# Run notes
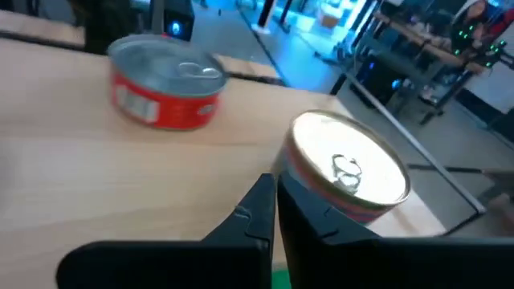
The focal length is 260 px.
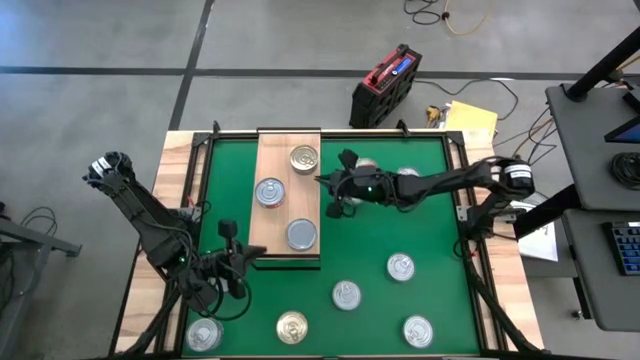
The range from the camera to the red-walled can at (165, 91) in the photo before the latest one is 16.6 cm.
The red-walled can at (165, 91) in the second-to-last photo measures 7.2 cm across.
